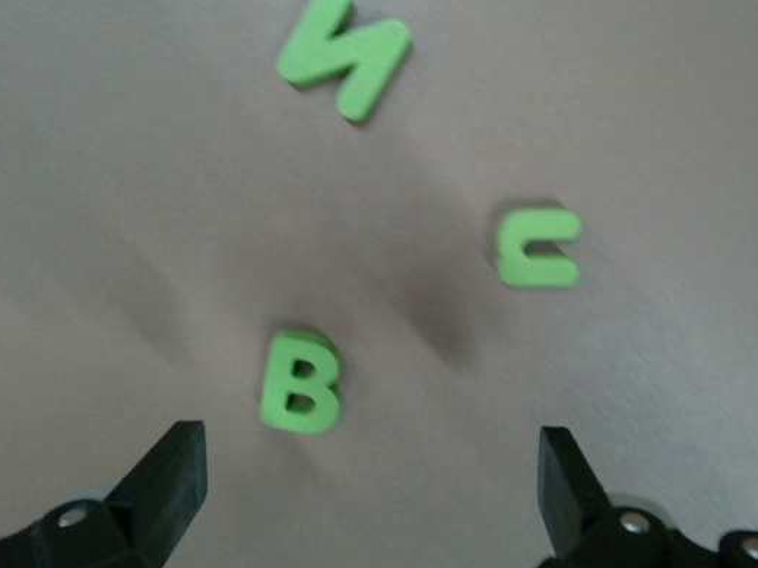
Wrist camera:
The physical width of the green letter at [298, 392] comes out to 2 cm.
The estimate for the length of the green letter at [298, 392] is 3 cm.
